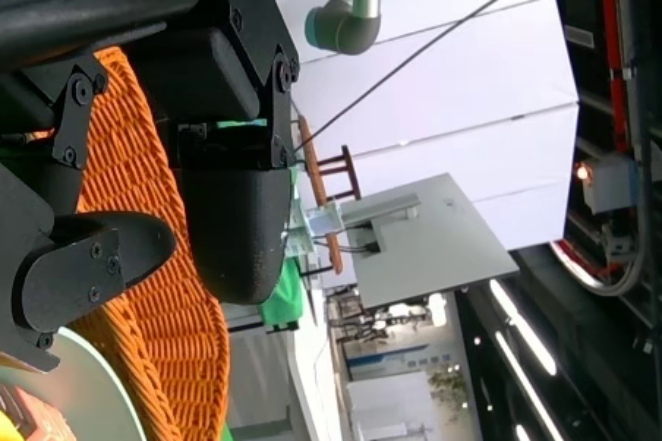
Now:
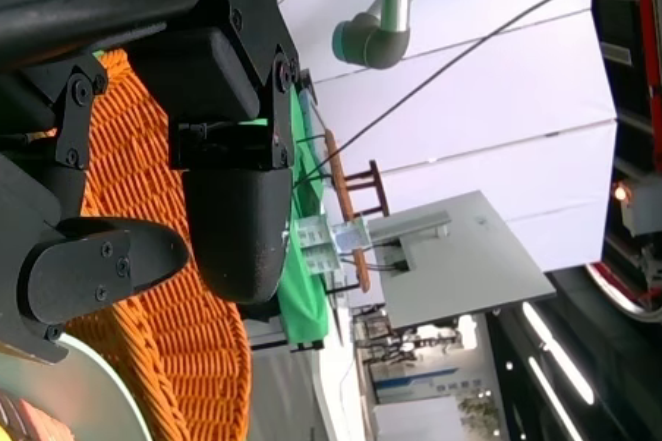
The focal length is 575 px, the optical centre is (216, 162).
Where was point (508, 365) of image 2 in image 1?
[476, 340]
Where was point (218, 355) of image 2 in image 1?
[198, 338]
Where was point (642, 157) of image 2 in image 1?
[603, 137]
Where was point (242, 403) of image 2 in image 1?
[221, 384]
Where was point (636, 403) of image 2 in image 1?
[594, 373]
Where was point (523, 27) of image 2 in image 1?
[492, 11]
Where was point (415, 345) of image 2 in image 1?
[387, 323]
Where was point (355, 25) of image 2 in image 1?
[327, 11]
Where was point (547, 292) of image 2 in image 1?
[511, 270]
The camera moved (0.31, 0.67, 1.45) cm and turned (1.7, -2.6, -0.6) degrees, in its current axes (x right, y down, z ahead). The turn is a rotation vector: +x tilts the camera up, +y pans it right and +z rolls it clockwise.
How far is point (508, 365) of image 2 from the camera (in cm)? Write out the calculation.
Same point in image 1: (476, 340)
Lens distortion: small
Corrected for the turn = (476, 340) rotated by (-1.7, 2.6, 0.6) degrees = (509, 366)
Disparity in x = 509 − 508 = 1 px, too small to triangulate
Depth ≈ 464.3 cm
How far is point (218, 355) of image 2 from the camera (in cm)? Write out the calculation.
Same point in image 1: (198, 338)
Lens distortion: small
Corrected for the turn = (198, 338) rotated by (-1.7, 2.6, 0.6) degrees = (222, 357)
Disparity in x = 222 − 218 = 4 px, too small to triangulate
Depth ≈ 47.7 cm
